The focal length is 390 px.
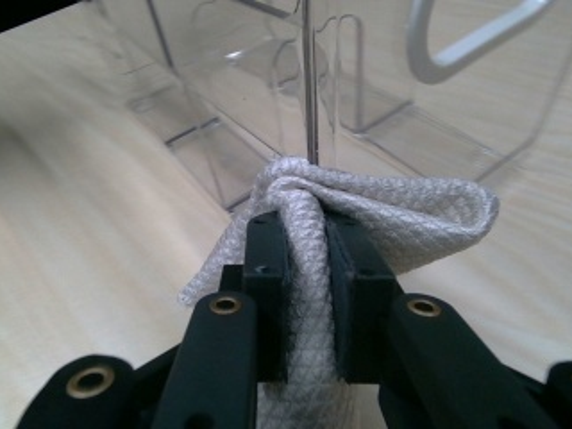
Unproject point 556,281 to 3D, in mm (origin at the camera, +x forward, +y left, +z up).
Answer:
(173, -116, -29)

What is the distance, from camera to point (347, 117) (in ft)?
0.87

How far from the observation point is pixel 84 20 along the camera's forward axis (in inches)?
17.17

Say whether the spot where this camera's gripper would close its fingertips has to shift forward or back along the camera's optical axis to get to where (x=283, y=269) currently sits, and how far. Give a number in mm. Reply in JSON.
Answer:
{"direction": "back", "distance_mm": 37}

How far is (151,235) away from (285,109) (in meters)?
0.13

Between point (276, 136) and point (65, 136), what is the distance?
6.28 inches

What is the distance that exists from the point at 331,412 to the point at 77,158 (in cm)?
25.0

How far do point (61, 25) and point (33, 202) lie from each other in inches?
12.16

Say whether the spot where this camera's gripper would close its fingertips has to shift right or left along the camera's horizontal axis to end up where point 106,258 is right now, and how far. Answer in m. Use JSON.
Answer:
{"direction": "left", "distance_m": 0.096}

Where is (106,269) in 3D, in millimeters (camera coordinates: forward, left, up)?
(193, 92, -28)

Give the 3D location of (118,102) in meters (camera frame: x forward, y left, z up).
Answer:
(0.305, 0.135, 0.090)

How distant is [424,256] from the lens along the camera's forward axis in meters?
0.11

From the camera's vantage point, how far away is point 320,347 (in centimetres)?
8.0

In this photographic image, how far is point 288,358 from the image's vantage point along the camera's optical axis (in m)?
0.08

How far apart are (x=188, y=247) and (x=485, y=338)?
0.14 metres

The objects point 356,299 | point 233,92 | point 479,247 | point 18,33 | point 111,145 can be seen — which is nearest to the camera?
point 356,299

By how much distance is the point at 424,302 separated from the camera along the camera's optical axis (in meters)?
0.07

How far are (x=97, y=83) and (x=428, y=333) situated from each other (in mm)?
353

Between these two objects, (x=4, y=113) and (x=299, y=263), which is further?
(x=4, y=113)

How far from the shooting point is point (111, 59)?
35.8cm

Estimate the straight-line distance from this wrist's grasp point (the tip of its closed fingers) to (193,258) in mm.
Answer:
96

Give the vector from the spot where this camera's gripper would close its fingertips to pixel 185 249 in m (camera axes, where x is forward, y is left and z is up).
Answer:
(0.086, 0.054, -0.010)

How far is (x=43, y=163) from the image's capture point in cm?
25.8

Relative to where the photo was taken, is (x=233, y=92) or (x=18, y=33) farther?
(x=18, y=33)

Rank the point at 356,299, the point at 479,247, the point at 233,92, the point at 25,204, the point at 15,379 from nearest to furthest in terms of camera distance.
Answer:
1. the point at 356,299
2. the point at 15,379
3. the point at 479,247
4. the point at 25,204
5. the point at 233,92

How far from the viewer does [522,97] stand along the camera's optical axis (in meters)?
0.26

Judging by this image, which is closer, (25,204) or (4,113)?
(25,204)
